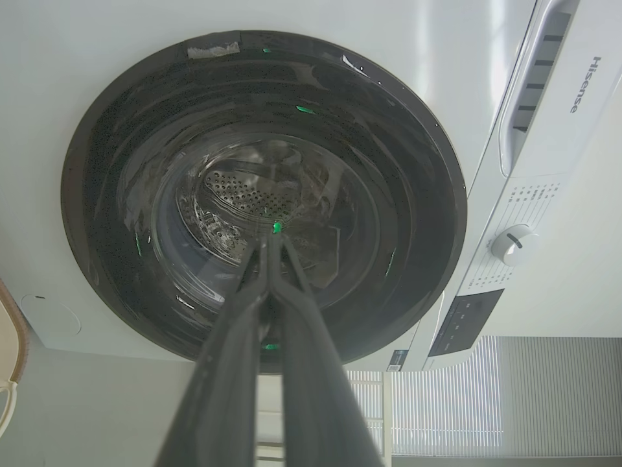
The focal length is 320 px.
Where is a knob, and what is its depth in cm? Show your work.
Location: (512, 248)
Edges: (501, 260), (529, 227)
Size in the image = sqrt((529 - 501)^2 + (260 - 227)^2) = 43 px
Real size: about 6.0 cm
Distance = focal length * real size / size in the image = 320 * 6.0 / 43 = 44.7 cm
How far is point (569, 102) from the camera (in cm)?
33.7
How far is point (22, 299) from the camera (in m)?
0.548
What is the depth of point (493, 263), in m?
0.486
